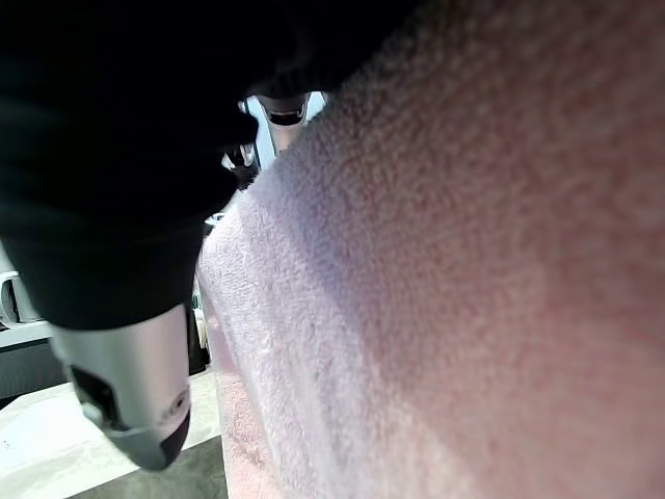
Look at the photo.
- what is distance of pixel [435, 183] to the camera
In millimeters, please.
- 76 millimetres
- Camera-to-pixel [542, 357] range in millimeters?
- 64 millimetres
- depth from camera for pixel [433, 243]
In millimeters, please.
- 79 millimetres
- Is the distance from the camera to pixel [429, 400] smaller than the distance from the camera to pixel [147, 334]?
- No
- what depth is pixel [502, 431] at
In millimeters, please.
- 73 millimetres
